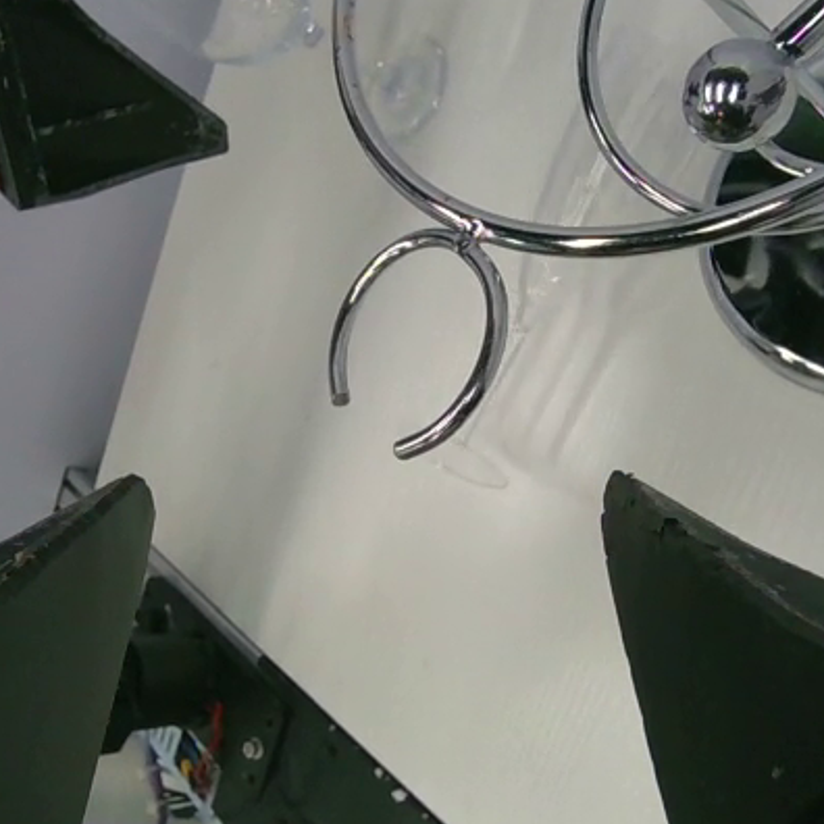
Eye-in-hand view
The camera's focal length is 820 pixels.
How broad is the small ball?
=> About 1.3 cm
